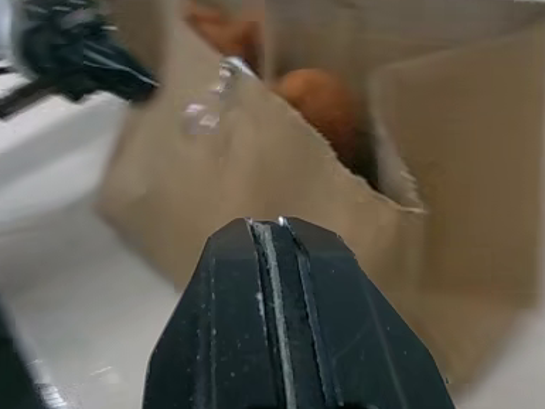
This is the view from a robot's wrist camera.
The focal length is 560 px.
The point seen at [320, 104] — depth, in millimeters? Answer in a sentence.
It's roughly 240 millimetres from the lens.
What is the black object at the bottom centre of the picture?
A robot gripper finger or jaw
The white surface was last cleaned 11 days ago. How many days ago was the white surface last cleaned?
11 days ago
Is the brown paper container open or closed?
The brown paper container is open.
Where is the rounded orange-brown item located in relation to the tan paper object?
Inside the tan paper object
